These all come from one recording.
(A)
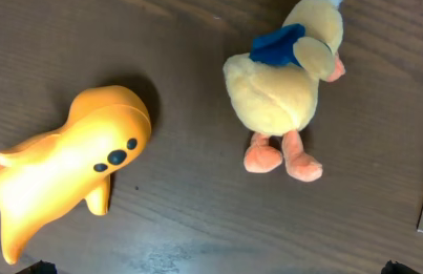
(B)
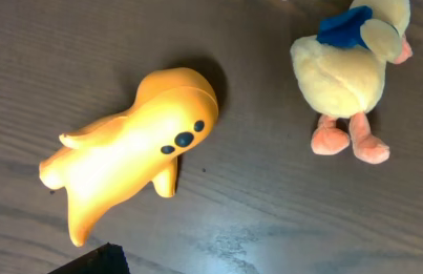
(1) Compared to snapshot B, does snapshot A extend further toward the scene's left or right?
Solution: right
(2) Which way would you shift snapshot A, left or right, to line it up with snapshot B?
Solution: right
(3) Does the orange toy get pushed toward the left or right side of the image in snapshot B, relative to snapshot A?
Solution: right
